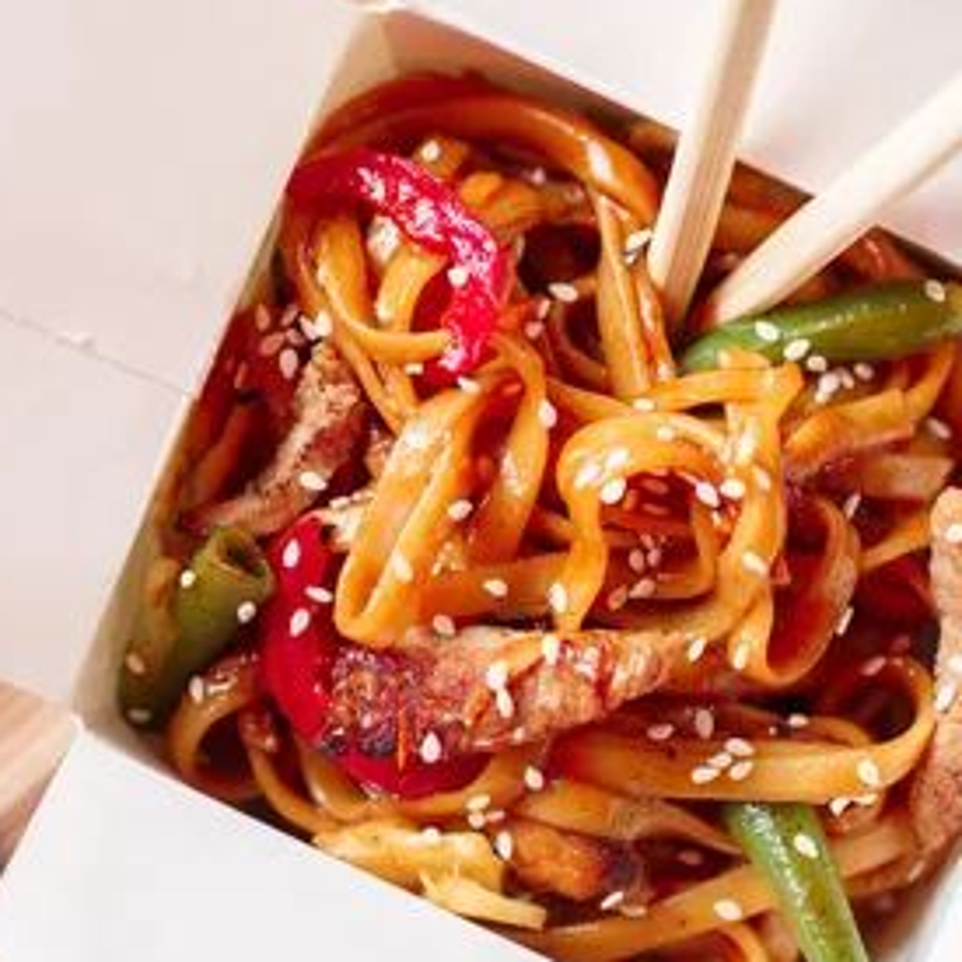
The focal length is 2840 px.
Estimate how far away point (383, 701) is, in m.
0.308
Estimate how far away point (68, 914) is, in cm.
30.5
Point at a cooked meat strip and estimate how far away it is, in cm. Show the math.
Location: (470, 701)
Endpoints: (330, 708), (718, 659)
Size in the image = sqrt((718 - 330)^2 + (708 - 659)^2) = 391 px
True size: about 4.2 cm
Distance = focal length * true size / size in the image = 2840 * 4.2 / 391 = 30.5 cm
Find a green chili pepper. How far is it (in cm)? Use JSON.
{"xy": [848, 323], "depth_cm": 31.2}
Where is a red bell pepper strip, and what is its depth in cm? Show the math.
Location: (313, 669)
Endpoints: (271, 543), (407, 795)
Size in the image = sqrt((407 - 271)^2 + (795 - 543)^2) = 286 px
True size: about 3.2 cm
Distance = focal length * true size / size in the image = 2840 * 3.2 / 286 = 31.8 cm
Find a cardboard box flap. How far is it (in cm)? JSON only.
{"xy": [92, 113], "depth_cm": 29.7}
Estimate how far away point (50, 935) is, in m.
0.306
